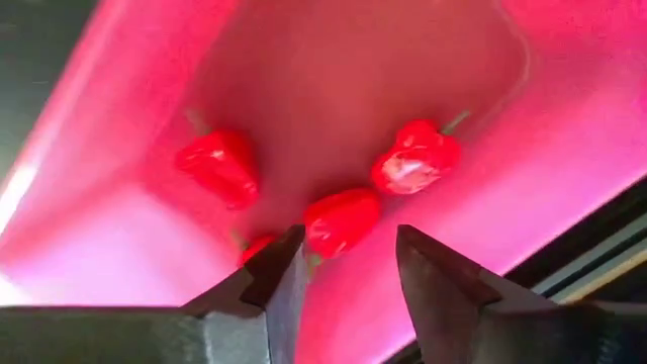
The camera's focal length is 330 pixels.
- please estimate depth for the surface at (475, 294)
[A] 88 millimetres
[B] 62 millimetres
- [B]
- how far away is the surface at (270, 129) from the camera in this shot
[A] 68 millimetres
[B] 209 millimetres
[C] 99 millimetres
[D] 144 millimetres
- [D]
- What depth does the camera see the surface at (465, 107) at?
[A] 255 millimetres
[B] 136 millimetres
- [B]
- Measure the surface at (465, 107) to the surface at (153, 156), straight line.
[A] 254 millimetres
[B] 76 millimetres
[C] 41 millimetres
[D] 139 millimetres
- [D]
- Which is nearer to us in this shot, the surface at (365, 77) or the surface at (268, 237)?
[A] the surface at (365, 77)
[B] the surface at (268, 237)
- [A]
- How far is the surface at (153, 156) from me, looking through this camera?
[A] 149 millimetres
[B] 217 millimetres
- [A]
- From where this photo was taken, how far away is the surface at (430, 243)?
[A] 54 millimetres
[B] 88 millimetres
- [B]
